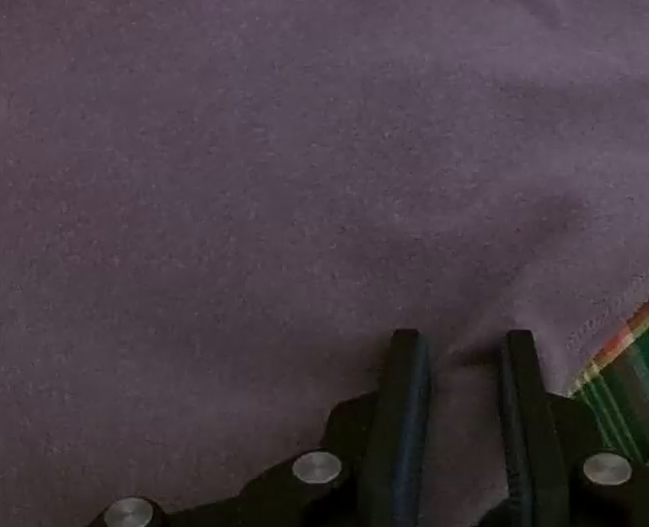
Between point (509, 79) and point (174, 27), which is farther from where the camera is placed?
point (509, 79)

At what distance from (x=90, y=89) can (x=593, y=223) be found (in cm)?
12.2

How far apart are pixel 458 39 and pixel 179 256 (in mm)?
89

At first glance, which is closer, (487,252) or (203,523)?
(203,523)

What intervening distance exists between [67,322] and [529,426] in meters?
0.082

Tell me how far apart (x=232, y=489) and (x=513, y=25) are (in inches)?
5.34

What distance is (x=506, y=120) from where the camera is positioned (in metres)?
0.147

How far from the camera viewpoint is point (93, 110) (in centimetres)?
11.7

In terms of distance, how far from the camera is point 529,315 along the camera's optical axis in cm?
13.2

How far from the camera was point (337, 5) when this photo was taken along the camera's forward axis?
5.49 inches

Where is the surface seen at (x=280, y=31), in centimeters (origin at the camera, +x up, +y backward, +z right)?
(5.2, -13.4, -1.1)

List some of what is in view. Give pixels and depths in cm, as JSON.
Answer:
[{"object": "purple fleece garment", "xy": [193, 106], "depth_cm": 12.4}]

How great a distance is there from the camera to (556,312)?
13.5 centimetres

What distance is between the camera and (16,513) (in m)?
0.098

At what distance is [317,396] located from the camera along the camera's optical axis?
0.393ft

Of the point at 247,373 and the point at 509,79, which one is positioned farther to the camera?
the point at 509,79

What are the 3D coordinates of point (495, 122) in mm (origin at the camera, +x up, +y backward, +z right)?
(35, -146, 42)

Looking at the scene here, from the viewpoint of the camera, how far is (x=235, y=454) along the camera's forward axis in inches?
4.41
